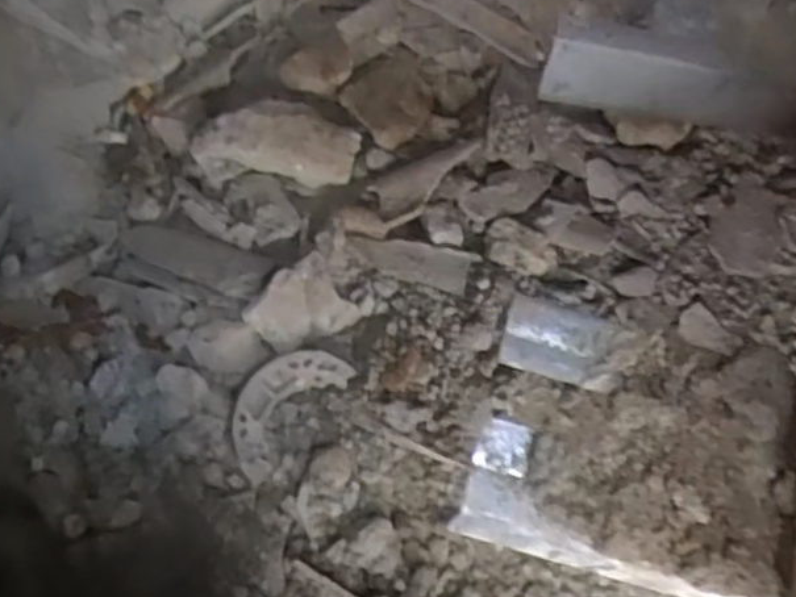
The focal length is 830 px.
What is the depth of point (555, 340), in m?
0.274
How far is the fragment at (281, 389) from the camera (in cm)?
56.7
